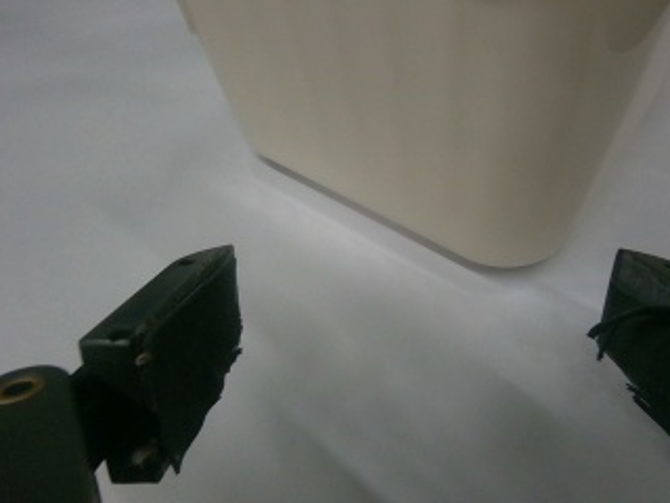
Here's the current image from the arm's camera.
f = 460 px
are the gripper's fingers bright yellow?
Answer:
no, they're black.
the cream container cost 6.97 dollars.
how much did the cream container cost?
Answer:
6.97 dollars
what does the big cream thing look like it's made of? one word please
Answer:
plastic
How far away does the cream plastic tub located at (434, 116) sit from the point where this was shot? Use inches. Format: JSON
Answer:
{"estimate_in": 4.0}
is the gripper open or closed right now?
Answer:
it's open
